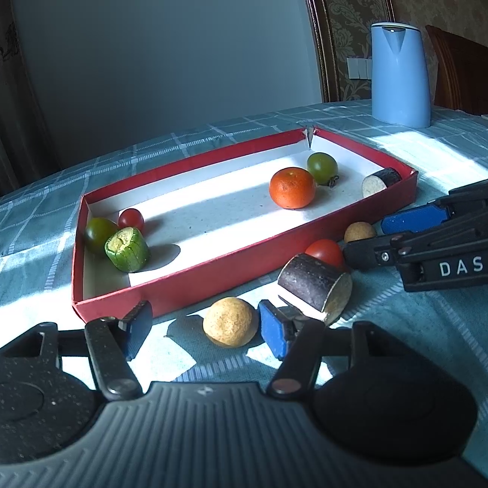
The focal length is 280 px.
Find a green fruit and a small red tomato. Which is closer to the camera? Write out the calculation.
Green fruit: at (128, 251), depth: about 20.6 cm
Small red tomato: at (130, 217), depth: about 25.6 cm
Depths: 20.6 < 25.6
Answer: green fruit
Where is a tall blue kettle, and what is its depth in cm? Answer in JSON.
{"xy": [401, 99], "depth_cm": 41.9}
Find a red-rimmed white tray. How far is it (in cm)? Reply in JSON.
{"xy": [215, 232], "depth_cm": 24.6}
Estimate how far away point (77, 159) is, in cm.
120.2
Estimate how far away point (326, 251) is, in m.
0.170
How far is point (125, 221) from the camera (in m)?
0.254
